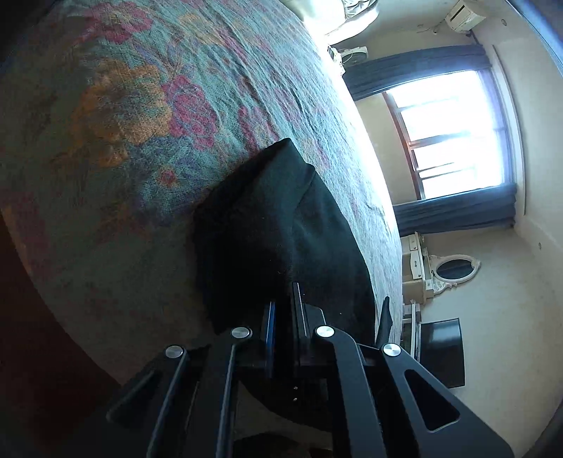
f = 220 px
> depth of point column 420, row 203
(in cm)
237.9
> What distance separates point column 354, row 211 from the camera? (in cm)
42.6
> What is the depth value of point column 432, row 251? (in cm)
242.4
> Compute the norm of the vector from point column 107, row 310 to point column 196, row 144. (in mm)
106
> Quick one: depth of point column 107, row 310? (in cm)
6.7
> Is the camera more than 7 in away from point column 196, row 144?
no
